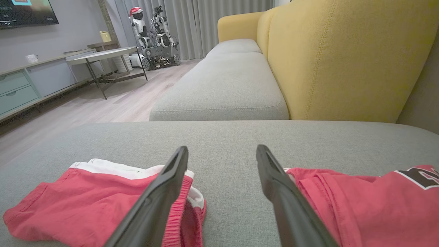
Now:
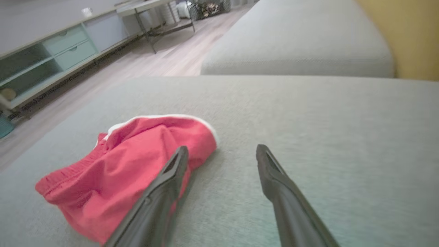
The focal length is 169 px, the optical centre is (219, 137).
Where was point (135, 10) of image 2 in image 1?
[86, 60]
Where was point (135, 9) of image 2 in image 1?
[86, 59]
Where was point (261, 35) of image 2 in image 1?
[197, 91]
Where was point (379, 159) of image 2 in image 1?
[251, 168]
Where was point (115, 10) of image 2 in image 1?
[64, 58]
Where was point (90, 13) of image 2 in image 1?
[36, 60]
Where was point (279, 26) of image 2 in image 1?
[211, 84]
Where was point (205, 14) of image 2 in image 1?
[158, 65]
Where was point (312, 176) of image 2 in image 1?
[213, 182]
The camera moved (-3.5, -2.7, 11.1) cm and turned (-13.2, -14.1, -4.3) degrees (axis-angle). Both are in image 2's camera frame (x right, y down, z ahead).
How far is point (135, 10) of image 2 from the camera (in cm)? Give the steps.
In image 1: (86, 60)
Lens distortion: small
With the camera's turn undone = (86, 60) rotated by (13.2, 14.1, 4.3) degrees = (138, 15)
Parallax in y = 15 - 10 = 5 px, too small to triangulate
Estimated depth: about 163.7 cm
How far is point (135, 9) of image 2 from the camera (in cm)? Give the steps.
In image 1: (86, 59)
Lens distortion: small
With the camera's turn undone = (86, 59) rotated by (13.2, 14.1, 4.3) degrees = (138, 13)
Parallax in y = 13 - 9 = 4 px, too small to triangulate
Estimated depth: about 162.6 cm
